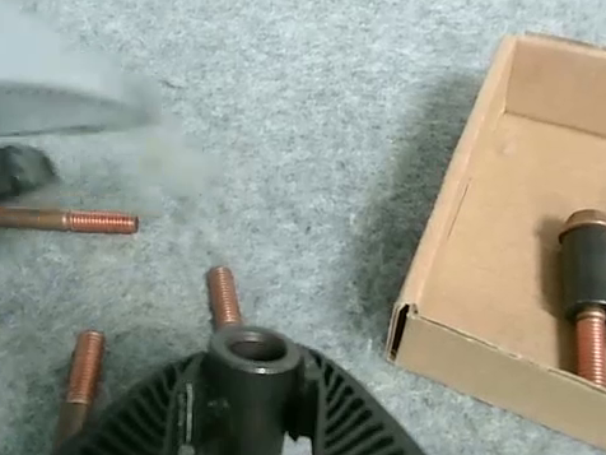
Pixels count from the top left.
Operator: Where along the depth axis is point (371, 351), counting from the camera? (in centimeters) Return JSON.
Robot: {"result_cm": 20.9}
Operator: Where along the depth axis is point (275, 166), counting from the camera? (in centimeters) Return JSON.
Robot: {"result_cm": 27.1}
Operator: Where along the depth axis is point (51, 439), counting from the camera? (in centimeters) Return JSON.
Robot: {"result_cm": 18.8}
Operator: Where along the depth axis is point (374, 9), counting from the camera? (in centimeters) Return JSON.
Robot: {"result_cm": 35.4}
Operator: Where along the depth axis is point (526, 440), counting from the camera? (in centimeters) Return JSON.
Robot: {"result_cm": 18.9}
